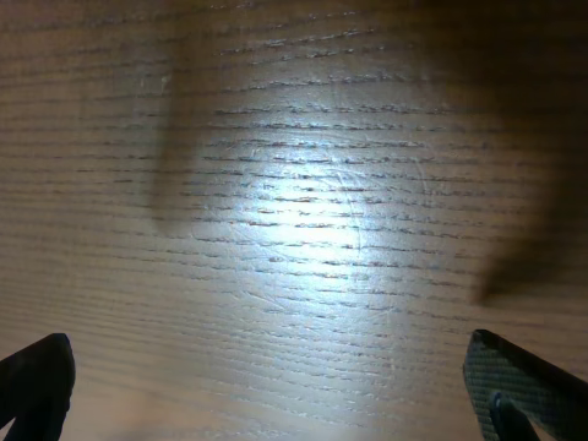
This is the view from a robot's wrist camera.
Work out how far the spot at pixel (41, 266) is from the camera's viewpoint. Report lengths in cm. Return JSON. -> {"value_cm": 13.2}
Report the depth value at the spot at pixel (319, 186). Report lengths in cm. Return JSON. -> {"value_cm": 9.6}
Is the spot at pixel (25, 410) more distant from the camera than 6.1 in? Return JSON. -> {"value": false}
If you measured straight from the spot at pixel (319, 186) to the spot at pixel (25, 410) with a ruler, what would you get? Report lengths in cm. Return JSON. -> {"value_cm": 7.8}
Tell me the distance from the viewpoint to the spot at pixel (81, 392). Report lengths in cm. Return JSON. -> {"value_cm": 17.9}
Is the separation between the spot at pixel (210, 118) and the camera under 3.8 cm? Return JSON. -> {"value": false}
